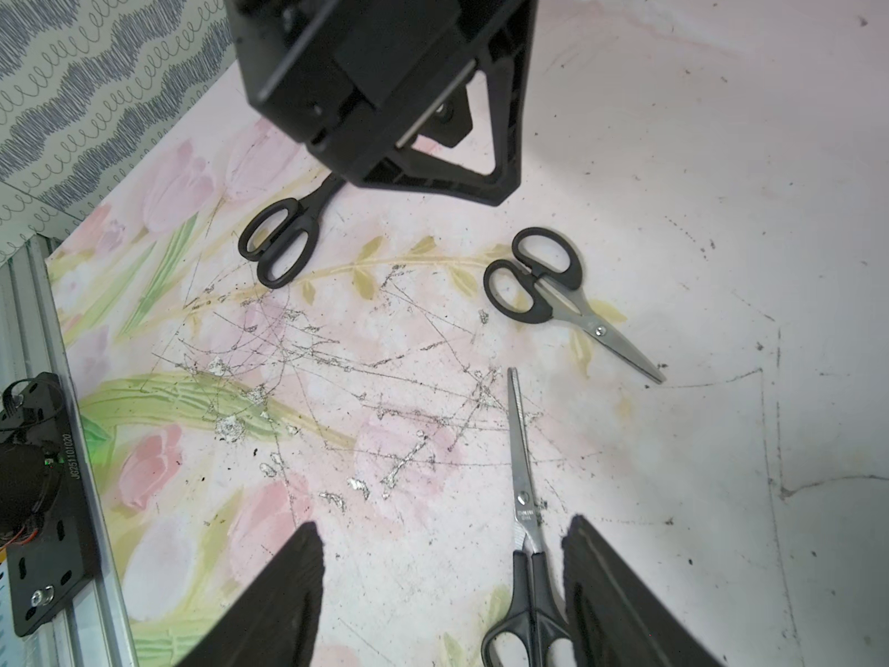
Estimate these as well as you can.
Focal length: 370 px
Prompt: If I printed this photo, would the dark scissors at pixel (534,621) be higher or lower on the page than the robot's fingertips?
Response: lower

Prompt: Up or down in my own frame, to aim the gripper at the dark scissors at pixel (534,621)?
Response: down

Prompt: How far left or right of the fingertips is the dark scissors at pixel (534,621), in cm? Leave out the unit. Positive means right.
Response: 4.6

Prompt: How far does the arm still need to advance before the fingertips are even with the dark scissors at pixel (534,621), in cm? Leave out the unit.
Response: 4.2

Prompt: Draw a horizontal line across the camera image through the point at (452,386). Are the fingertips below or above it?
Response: below

